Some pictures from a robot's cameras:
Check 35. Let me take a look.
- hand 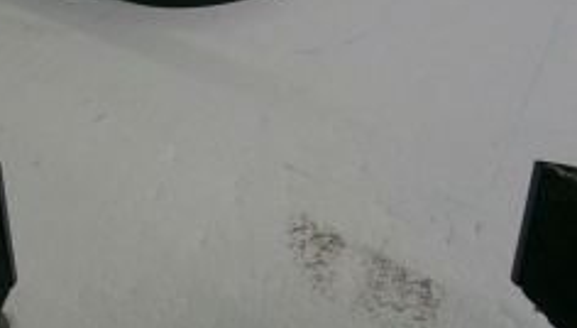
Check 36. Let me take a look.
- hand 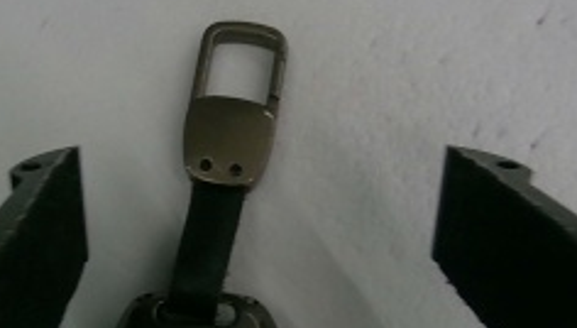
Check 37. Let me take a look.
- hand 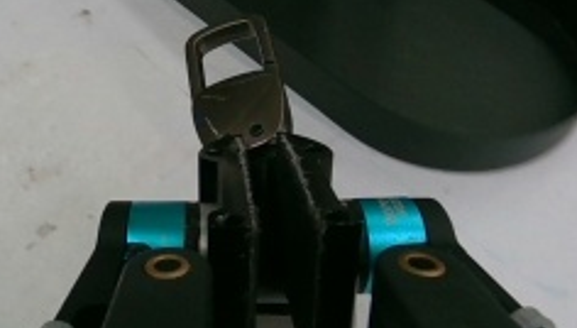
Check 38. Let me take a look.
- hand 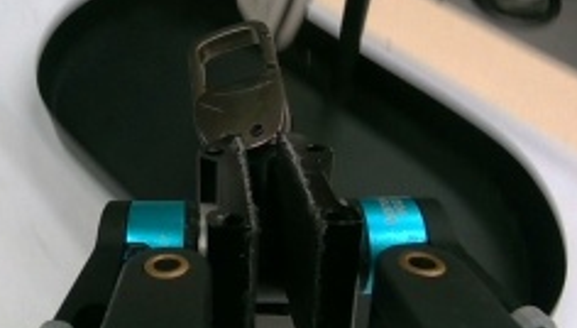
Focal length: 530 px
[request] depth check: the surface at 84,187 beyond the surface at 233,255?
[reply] yep
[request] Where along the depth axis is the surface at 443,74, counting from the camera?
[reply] 36.4 cm
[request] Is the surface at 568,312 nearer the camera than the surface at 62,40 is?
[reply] yep
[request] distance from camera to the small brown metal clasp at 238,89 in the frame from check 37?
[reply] 13.8 cm
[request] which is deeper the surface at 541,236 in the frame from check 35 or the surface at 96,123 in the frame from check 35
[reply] the surface at 96,123 in the frame from check 35
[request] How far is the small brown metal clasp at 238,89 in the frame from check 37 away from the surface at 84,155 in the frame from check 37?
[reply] 14.4 cm
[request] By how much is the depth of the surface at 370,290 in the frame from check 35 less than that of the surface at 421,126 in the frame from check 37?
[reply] 8.3 cm
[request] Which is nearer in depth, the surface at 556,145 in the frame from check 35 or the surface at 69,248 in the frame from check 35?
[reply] the surface at 69,248 in the frame from check 35
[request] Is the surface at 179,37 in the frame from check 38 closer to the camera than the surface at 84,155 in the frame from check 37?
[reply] nope
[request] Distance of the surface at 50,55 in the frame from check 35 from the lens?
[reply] 24.9 cm
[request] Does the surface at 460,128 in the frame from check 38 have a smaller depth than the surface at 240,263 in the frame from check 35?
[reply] nope
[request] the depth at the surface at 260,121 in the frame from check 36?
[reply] 12.0 cm
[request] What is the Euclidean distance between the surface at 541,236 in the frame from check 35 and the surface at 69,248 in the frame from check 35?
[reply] 13.9 cm
